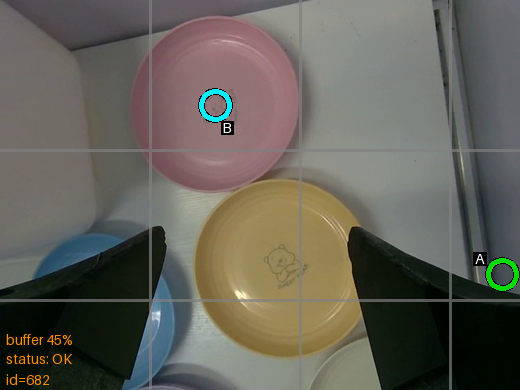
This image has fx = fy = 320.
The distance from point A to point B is 38.3 cm.
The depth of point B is 38.1 cm.
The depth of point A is 35.8 cm.
